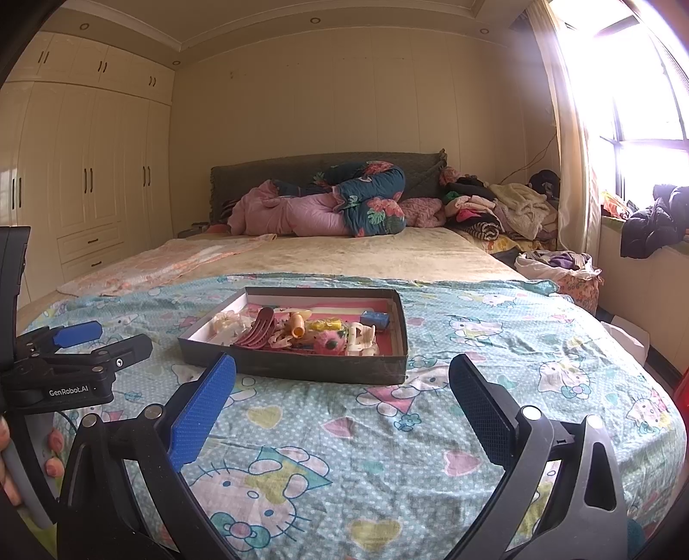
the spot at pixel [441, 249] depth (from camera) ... 103.1 centimeters.
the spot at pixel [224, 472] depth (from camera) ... 16.9 centimeters.
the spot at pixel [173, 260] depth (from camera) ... 105.0 centimeters.
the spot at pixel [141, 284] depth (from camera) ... 68.7 centimeters.
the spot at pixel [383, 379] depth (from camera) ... 28.0 centimeters.
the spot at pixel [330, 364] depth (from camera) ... 28.1 centimeters.
